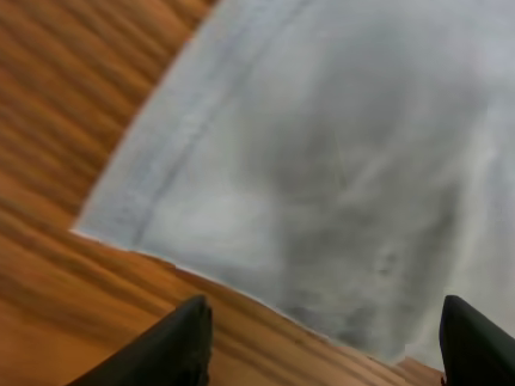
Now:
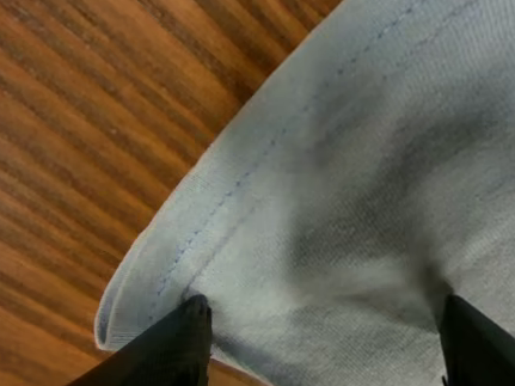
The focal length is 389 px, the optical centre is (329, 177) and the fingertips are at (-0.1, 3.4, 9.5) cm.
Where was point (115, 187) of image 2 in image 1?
[95, 111]
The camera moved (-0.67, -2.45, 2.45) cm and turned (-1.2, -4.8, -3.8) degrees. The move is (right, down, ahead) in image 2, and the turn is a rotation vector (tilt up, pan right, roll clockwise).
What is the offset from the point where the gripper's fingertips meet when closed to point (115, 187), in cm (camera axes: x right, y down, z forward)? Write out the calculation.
Match in image 1: (95, 111)
Lens distortion: small
Without the rotation = (95, 111) rotated by (1.2, 4.8, 3.8) degrees = (141, 92)
Parallax in y = 92 - 187 = -95 px
Pixels from centre = 92 - 177 = -85 px
Depth = (focal length · move down - pixels from centre · move ahead) / parallax = (389 · (-2.45) - (-85) · 2.45) / (-95) = (-953.05 - (-208.25)) / (-95) = -744.8 / (-95) = 7.8 cm
Right of the camera = (x - centre x) · depth / focal length = (115 - 329) · 7.8 / 389 = -4.3 cm
Down from the camera = (y - centre y) · depth / focal length = (187 - 177) · 7.8 / 389 = 0.2 cm
Offset = (right, down, depth) - fingertips = (-4.3, 0.2, 7.8) - (-0.1, 3.4, 9.5) = (-4.2, -3.2, -1.7) cm
Between the fingers? no
